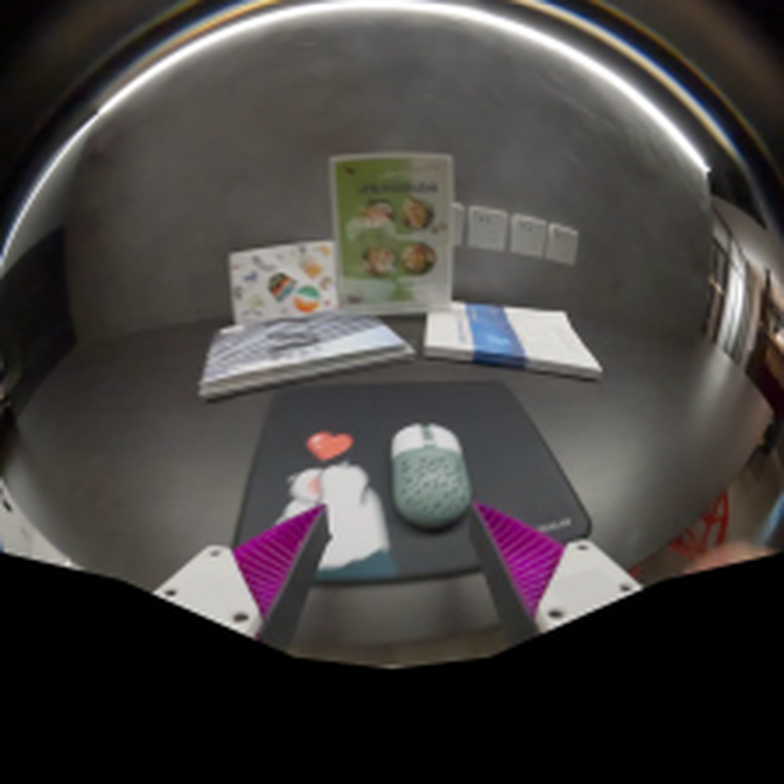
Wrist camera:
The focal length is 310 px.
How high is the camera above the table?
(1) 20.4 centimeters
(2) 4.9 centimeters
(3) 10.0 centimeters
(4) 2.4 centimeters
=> 1
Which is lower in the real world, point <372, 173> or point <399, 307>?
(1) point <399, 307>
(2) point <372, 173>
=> 1
